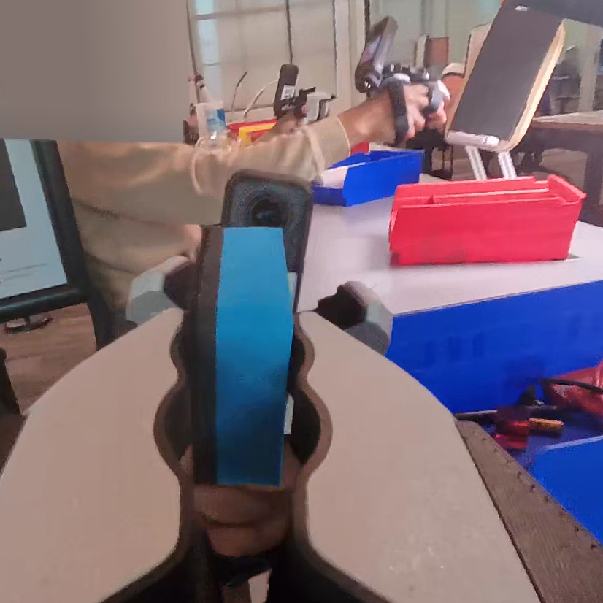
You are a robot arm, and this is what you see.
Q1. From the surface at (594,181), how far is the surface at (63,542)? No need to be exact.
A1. Around 146in.

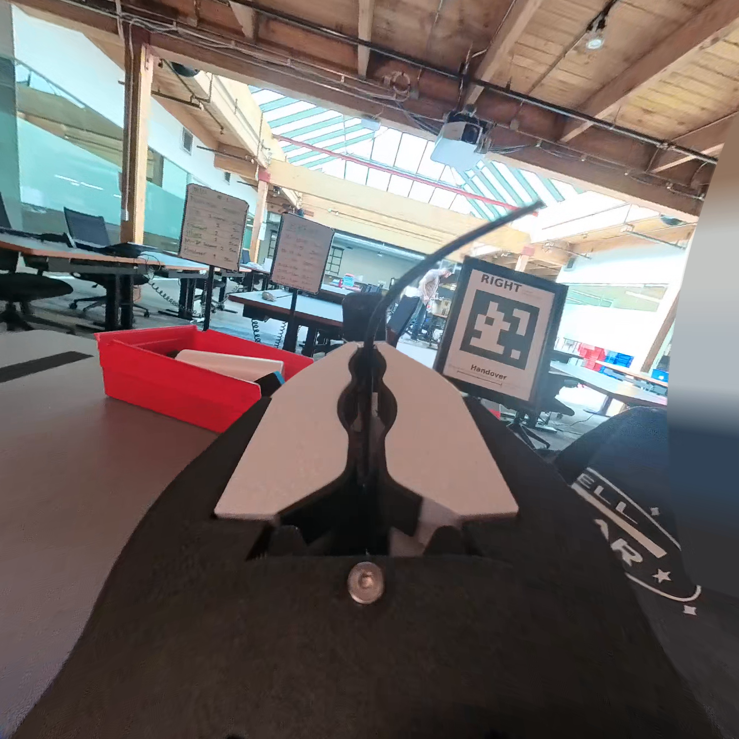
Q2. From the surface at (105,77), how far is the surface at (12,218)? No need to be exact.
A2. Around 96in.

